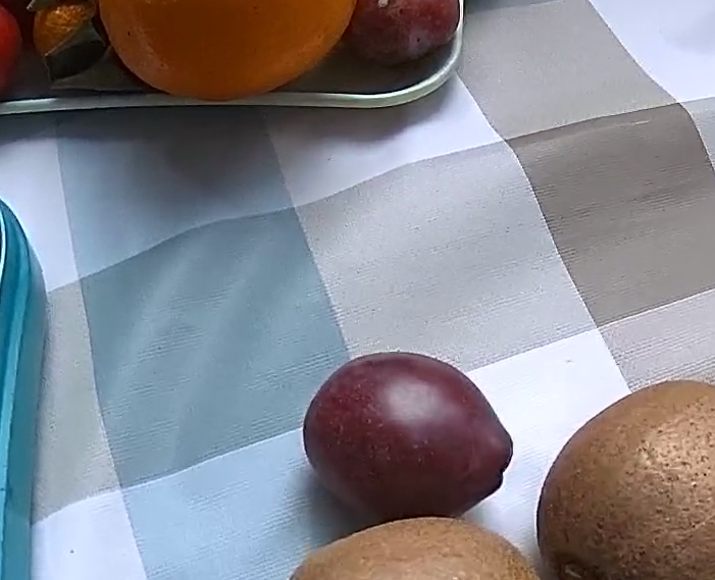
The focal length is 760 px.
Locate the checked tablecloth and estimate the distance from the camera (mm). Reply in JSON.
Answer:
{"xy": [613, 196], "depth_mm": 214}

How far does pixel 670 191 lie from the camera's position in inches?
8.49

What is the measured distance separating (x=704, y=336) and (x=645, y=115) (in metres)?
0.08

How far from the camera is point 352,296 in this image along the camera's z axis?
0.20m

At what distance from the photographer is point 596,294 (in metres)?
0.20

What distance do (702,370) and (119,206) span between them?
0.551 feet

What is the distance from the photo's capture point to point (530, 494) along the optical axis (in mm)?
170

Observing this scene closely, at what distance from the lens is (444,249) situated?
0.665ft

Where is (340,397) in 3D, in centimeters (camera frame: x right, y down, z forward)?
(-0.4, 2.2, 15.6)

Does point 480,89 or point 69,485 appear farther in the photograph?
point 480,89

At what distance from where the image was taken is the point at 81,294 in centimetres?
19.9

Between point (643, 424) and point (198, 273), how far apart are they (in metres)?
0.12

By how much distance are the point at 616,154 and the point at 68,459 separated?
17.6cm

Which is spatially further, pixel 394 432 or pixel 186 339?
pixel 186 339

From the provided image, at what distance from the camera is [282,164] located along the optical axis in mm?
219

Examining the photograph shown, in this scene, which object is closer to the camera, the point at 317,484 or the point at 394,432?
the point at 394,432

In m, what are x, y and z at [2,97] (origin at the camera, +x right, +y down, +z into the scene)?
(-0.116, -0.068, 0.228)

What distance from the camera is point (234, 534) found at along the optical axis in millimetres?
165
